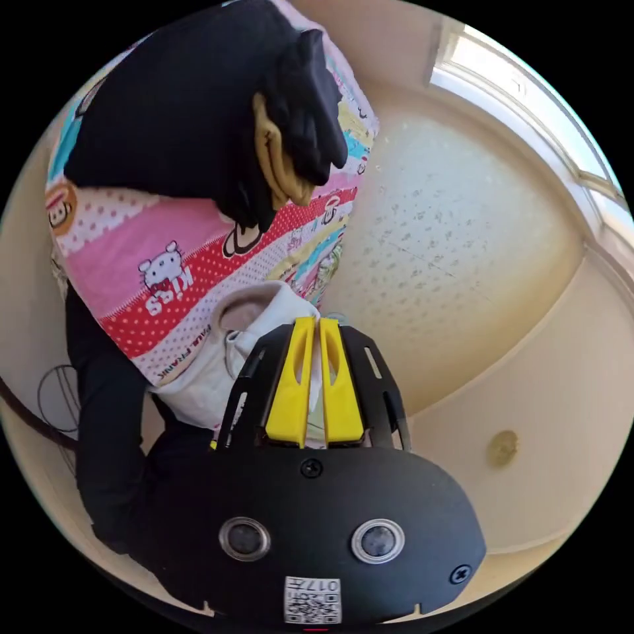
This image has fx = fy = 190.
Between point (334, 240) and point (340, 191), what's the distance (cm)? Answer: About 50.8 centimetres.
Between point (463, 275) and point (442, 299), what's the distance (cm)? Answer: About 36.0 centimetres.
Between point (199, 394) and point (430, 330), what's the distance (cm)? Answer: About 231.9 centimetres.
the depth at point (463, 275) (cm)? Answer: About 147.8 centimetres.
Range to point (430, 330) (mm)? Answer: About 2040 millimetres.
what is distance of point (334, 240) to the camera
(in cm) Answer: About 148.8 centimetres.
